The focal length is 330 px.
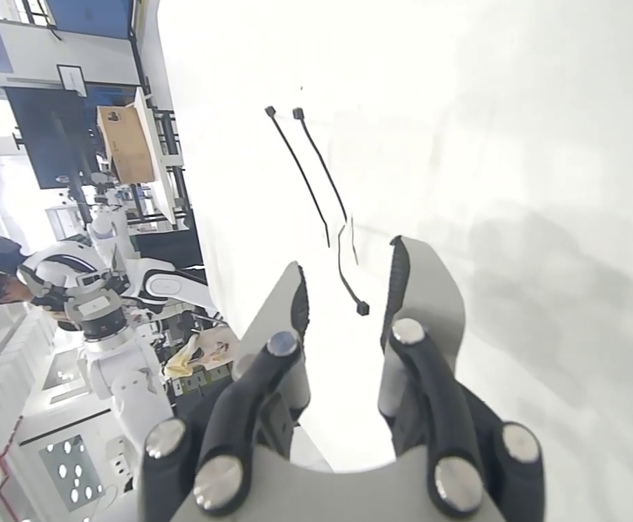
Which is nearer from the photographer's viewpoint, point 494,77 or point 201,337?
point 494,77

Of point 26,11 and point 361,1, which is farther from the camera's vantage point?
point 26,11

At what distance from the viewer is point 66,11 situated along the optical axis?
3995 millimetres

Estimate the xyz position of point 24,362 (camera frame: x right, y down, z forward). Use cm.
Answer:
(-411.6, 147.0, 479.1)

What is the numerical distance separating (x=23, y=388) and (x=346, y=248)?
6.361 meters

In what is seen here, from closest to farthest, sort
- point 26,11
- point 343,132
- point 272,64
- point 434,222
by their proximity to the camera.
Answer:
point 434,222
point 343,132
point 272,64
point 26,11

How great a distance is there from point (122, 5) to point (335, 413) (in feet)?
17.437

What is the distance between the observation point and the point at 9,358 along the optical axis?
4660mm

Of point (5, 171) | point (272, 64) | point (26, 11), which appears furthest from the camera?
point (5, 171)

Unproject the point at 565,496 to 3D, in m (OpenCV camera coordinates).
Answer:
(0.099, 0.094, 0.109)

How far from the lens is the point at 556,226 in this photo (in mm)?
96

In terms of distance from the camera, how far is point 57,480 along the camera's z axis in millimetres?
4586

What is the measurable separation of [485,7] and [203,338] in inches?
122.98

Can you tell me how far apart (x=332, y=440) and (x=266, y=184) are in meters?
0.263

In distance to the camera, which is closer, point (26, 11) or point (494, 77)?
point (494, 77)

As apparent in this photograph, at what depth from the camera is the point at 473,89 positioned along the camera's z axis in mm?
112

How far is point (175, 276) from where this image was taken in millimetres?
1973

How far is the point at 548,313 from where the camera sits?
0.338 feet

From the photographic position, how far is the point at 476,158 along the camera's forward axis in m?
0.116

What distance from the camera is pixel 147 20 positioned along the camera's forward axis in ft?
12.120

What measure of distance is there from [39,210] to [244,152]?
5895mm

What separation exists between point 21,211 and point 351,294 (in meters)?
6.127

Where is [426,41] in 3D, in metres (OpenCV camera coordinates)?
(0.047, -0.090, 0.126)
